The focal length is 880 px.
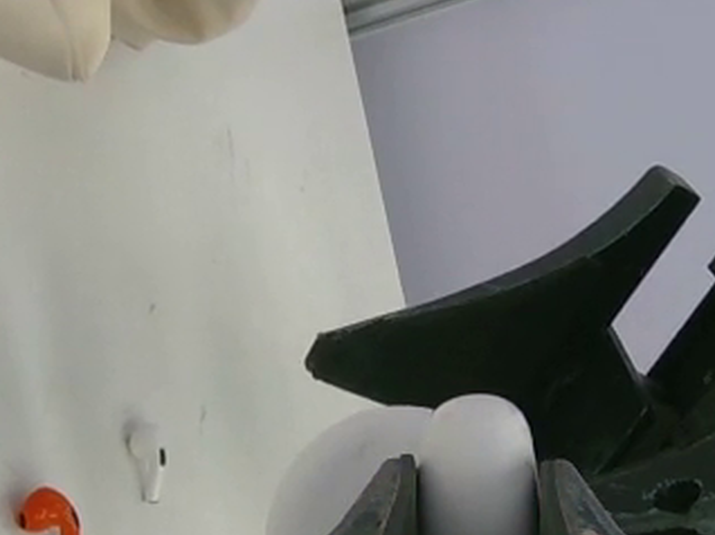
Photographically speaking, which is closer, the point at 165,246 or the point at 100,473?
the point at 100,473

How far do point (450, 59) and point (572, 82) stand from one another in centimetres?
12.0

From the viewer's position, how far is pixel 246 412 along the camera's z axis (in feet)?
1.541

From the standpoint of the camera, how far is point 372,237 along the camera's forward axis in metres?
0.747

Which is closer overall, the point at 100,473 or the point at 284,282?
the point at 100,473

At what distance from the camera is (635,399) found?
23.5cm

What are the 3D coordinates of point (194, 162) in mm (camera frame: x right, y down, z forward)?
(-84, -54, 491)

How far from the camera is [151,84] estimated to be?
1.552 ft

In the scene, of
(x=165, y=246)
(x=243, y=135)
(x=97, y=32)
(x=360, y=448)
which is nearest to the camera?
(x=360, y=448)

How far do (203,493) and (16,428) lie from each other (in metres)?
0.115

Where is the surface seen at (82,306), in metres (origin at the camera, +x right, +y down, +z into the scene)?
(-0.109, 0.017, 0.372)

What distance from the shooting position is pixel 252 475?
46.0cm

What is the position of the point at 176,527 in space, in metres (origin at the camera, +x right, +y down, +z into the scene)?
(-0.078, 0.113, 0.387)

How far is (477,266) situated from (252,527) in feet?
1.457

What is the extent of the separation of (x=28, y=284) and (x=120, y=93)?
5.15 inches

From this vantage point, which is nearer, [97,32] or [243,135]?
[97,32]

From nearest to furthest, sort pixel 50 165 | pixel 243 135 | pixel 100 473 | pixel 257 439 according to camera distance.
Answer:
pixel 100 473 < pixel 50 165 < pixel 257 439 < pixel 243 135

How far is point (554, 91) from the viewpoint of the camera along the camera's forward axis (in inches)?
32.39

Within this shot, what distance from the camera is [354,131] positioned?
770mm

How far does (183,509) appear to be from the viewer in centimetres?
39.5

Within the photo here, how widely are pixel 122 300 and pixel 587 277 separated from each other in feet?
0.731

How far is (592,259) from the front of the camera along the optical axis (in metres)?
0.249

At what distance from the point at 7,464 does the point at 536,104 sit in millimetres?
630
